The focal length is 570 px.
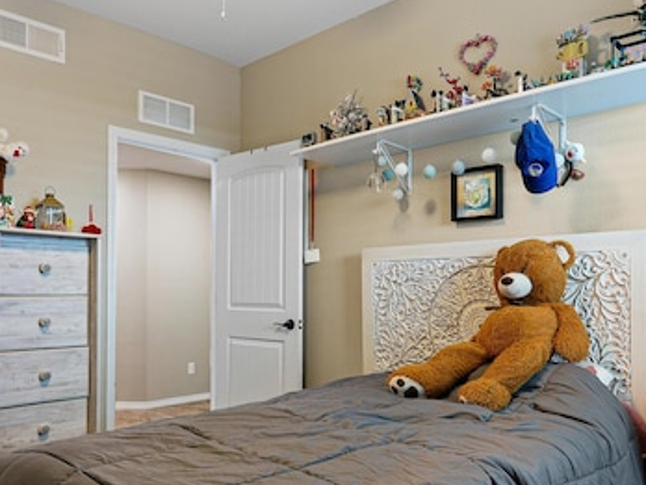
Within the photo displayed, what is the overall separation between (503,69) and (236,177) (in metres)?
1.85

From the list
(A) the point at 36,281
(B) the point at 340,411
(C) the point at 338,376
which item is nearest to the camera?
(B) the point at 340,411

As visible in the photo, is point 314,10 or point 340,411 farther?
point 314,10

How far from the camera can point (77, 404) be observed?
2.82 meters

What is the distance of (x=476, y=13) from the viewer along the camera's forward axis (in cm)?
299

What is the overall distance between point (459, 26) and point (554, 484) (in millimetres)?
2367

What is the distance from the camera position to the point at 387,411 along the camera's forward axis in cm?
190

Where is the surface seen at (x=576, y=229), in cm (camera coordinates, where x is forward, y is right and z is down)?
(255, 112, -5)

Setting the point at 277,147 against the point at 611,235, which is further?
the point at 277,147

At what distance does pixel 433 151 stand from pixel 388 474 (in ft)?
7.11

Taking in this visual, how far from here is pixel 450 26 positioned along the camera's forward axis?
309 cm

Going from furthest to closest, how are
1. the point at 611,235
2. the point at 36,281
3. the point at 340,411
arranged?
the point at 36,281
the point at 611,235
the point at 340,411

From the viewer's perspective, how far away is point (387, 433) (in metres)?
1.63

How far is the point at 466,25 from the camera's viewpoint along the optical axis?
3018 mm

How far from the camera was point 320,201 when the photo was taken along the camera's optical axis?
3631 mm

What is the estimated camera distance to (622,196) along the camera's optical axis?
243 cm

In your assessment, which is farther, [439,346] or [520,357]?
[439,346]

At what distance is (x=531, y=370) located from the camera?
2.02 metres

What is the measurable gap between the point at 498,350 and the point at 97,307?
1987 millimetres

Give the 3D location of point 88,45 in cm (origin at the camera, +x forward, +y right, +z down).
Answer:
(348, -139, -115)

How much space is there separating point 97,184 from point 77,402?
132 centimetres

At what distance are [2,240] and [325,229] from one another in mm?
1768

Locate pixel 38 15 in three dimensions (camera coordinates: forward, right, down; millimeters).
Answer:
(3295, -1587, -1246)
